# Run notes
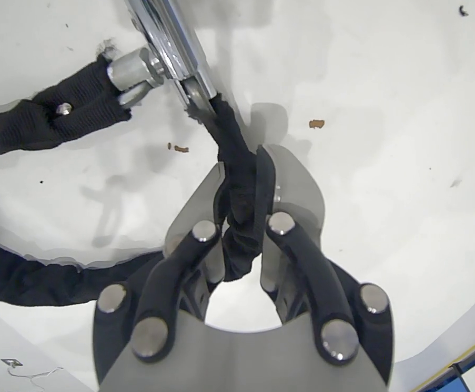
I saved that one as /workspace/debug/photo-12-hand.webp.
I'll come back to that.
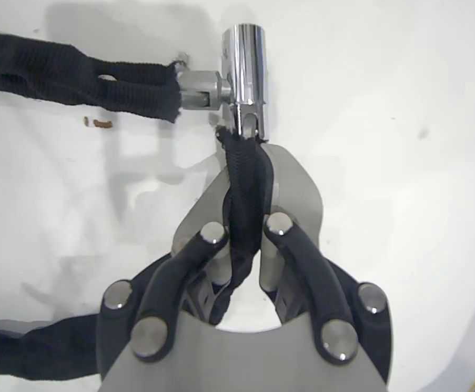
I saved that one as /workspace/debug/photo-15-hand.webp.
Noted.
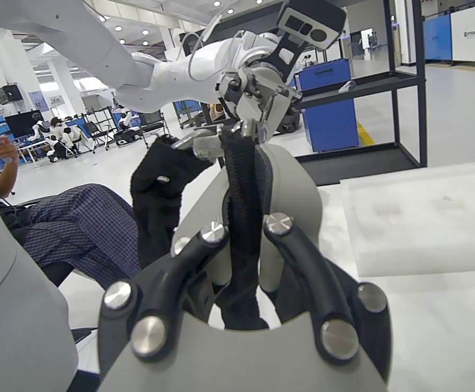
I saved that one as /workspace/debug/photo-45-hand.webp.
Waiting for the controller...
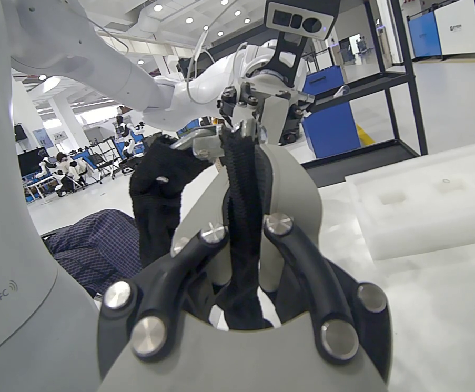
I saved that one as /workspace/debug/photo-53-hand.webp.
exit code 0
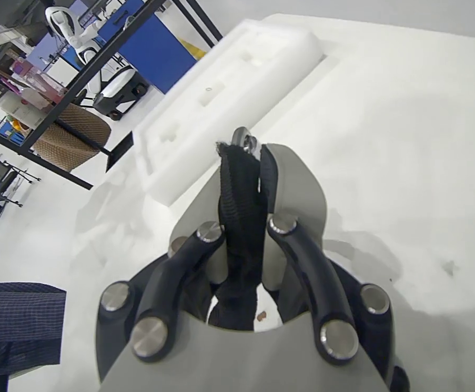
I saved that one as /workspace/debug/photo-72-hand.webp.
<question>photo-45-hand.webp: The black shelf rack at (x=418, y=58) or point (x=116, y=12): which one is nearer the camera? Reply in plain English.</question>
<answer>The black shelf rack at (x=418, y=58) is closest.</answer>
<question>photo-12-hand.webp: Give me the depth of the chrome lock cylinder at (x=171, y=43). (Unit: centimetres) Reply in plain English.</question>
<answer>I'd say 9.5 centimeters.</answer>
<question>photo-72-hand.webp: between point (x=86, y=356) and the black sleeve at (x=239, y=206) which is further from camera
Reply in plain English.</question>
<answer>Point (x=86, y=356) is deeper.</answer>
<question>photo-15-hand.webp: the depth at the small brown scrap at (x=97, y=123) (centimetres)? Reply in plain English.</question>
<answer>The camera is 11.8 centimeters from the small brown scrap at (x=97, y=123).</answer>
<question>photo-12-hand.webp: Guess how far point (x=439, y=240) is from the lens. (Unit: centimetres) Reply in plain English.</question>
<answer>Close to 23.6 centimeters.</answer>
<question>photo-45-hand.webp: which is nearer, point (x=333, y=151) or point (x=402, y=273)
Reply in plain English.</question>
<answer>Point (x=402, y=273), it seems.</answer>
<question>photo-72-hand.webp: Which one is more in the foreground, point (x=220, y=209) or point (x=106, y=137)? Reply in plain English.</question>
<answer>That's point (x=220, y=209).</answer>
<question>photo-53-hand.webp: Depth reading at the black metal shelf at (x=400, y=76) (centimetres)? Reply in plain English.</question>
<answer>Around 77.9 centimeters.</answer>
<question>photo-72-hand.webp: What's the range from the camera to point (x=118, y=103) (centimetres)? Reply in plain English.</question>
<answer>Roughly 281.1 centimeters.</answer>
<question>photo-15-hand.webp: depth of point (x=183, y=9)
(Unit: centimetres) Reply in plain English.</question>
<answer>Somewhere near 10.4 centimeters.</answer>
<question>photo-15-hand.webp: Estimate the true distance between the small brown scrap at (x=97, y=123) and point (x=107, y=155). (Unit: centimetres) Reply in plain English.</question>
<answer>Straight line: 1.6 centimeters.</answer>
